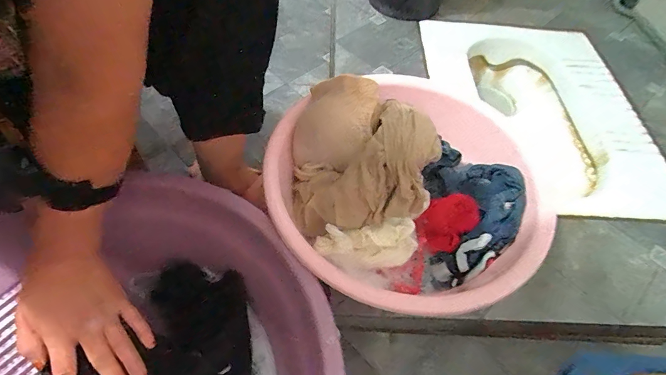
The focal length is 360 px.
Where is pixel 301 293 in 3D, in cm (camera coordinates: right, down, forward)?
(-3.3, 11.1, 38.1)

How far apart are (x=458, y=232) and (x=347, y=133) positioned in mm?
201

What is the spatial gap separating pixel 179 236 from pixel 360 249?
0.822 ft

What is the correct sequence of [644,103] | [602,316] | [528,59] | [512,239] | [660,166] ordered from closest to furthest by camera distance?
1. [512,239]
2. [602,316]
3. [660,166]
4. [644,103]
5. [528,59]

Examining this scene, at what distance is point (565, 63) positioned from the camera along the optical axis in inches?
34.24

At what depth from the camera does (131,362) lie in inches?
15.75

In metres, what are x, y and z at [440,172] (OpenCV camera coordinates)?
(0.164, -0.023, 0.551)

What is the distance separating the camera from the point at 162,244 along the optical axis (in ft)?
1.635

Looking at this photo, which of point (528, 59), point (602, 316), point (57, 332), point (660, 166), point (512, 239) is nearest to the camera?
point (57, 332)

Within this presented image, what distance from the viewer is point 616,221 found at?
0.598 meters

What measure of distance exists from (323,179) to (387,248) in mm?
126

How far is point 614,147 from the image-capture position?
75.6 cm

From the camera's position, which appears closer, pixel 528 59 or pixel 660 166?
pixel 660 166

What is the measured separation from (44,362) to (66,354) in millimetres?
24

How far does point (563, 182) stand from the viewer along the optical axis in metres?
0.960

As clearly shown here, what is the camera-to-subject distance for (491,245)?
45.9 cm

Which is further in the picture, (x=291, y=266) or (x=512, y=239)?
(x=512, y=239)

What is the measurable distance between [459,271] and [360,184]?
171mm

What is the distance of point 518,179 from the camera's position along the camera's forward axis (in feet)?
1.622

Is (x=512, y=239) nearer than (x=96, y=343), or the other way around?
(x=96, y=343)

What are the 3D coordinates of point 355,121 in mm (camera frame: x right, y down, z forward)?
(29, -85, 463)

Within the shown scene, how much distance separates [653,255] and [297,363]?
0.576 m

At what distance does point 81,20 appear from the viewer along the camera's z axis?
243 mm
